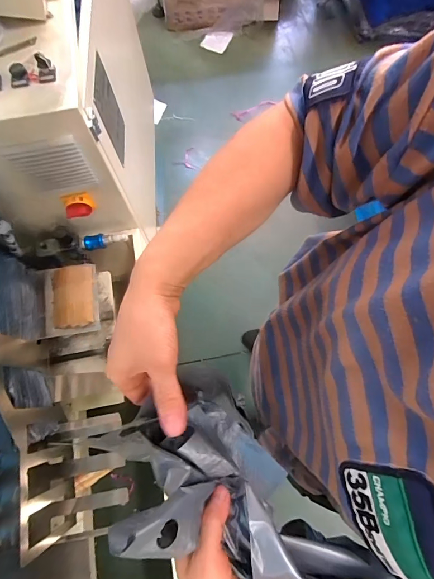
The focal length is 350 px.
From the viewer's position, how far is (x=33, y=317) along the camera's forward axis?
2.491 ft

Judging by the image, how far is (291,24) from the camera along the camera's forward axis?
1.696 meters

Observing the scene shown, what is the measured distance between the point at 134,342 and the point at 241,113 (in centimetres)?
162.3

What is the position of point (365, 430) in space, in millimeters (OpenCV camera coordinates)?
(102, 95, 239)

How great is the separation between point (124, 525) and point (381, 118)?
374 millimetres

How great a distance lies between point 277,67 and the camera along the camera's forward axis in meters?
1.658

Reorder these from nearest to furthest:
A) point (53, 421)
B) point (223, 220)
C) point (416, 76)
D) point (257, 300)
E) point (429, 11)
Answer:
point (416, 76) → point (223, 220) → point (53, 421) → point (257, 300) → point (429, 11)

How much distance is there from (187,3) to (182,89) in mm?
394

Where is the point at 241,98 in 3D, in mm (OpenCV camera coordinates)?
(114, -904, 1621)

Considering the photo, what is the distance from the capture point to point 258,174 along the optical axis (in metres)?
0.294

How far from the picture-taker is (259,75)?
1651 millimetres

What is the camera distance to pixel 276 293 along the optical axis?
1266 millimetres

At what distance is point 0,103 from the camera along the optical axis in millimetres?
592

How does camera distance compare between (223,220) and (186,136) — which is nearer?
(223,220)

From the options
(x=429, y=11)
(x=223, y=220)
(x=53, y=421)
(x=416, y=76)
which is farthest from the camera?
(x=429, y=11)

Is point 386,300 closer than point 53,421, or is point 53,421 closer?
point 386,300

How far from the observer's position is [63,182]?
74.3 centimetres

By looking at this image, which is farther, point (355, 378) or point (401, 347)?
point (355, 378)

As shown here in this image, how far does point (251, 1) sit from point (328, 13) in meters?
0.433

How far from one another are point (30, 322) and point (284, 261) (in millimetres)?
833

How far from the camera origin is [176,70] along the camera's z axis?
1.650 m

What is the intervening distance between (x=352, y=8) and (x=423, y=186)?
6.610 feet

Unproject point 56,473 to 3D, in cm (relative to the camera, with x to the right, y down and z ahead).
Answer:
(-34.6, 39.5, 75.7)
